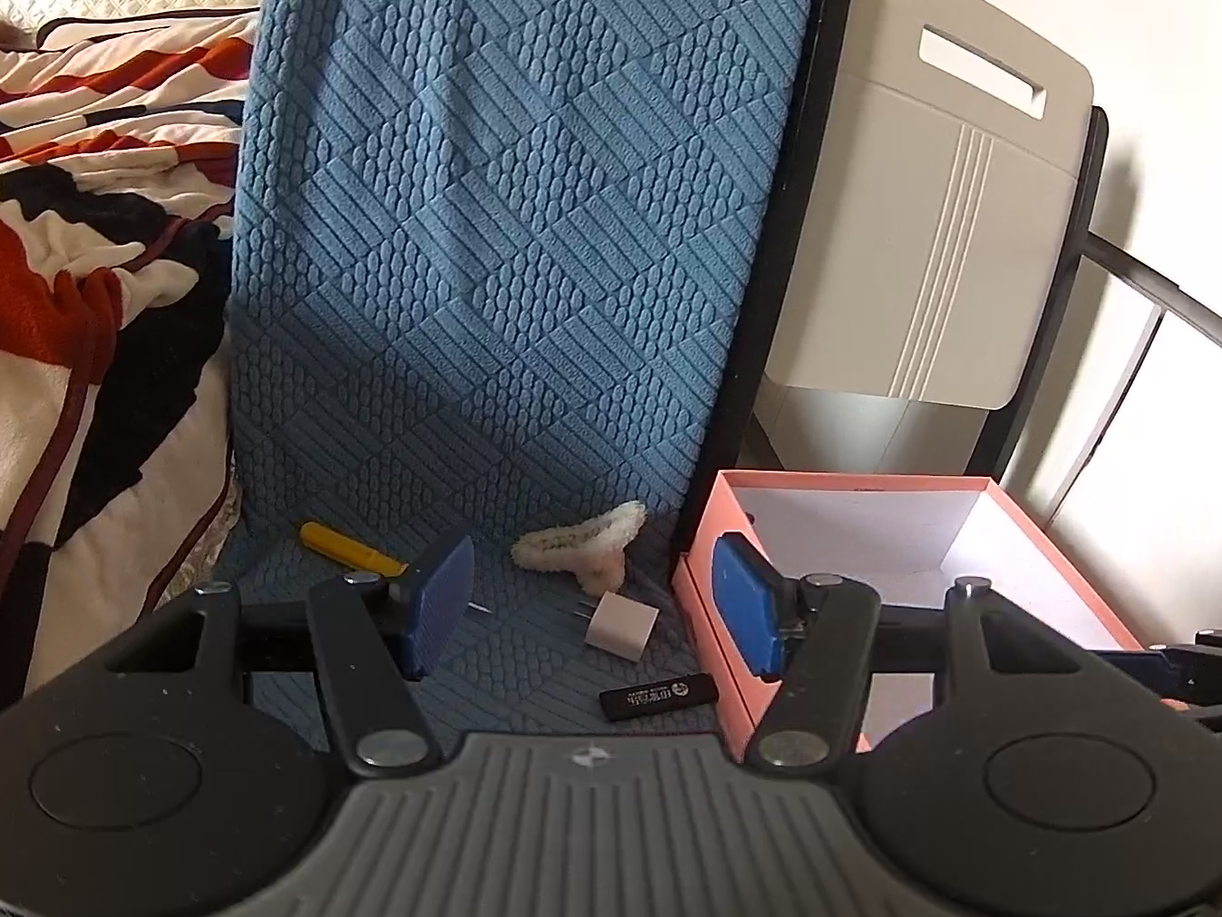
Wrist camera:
Is the white plug adapter at 621,622 small enough across to fit a 5.4 cm opening?
(A) Yes
(B) No
A
Give me the range from the camera to the yellow-handled screwdriver at 347,547.
(A) 99.2 cm
(B) 47.6 cm
(C) 11.0 cm
(D) 22.8 cm
B
please estimate depth for the blue quilted seat cover at 506,182
(A) 26.2 cm
(B) 42.0 cm
(C) 67.3 cm
B
Tell me how far into the scene the open pink box at 1012,560 sits, measured from the camera.
(A) 53.3 cm
(B) 19.4 cm
(C) 32.2 cm
A
What's the camera's distance to the fluffy cream hair clip at 583,541?
(A) 33.2 cm
(B) 51.4 cm
(C) 21.4 cm
B
